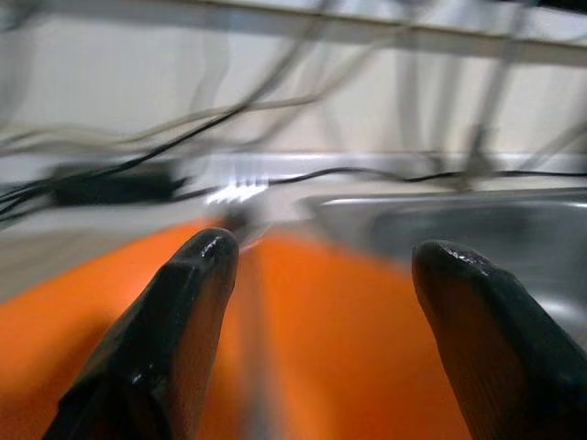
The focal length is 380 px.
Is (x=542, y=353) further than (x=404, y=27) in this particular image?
No

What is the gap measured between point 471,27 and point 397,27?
9.7cm

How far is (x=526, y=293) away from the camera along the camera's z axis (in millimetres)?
69

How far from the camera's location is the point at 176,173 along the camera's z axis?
0.430m

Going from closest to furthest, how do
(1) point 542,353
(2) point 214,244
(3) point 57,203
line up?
1. (1) point 542,353
2. (2) point 214,244
3. (3) point 57,203

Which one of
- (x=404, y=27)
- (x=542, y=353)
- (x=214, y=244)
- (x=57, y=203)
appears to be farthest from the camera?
(x=404, y=27)

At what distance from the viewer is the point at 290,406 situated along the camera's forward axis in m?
0.168

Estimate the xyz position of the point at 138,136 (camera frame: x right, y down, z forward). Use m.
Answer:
(-0.180, -0.097, 0.425)

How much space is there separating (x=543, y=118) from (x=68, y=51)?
2.258 ft

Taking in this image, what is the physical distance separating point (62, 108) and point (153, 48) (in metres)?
0.120

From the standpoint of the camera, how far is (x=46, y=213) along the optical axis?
37.1 centimetres

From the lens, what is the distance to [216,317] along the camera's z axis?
8.5cm

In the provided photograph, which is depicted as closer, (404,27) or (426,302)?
(426,302)

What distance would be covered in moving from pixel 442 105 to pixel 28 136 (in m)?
0.535

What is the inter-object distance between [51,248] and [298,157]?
0.312m

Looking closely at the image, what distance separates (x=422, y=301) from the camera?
10.0cm

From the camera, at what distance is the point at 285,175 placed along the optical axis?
502 mm

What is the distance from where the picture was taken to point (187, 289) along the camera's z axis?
0.222 ft

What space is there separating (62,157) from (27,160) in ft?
0.111

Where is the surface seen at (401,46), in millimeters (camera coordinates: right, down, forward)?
(141, -232, 490)

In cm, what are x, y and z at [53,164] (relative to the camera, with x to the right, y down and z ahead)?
(-26.8, -6.2, 40.8)

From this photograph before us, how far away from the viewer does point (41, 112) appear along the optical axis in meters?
0.402

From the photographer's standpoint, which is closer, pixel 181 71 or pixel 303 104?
pixel 181 71
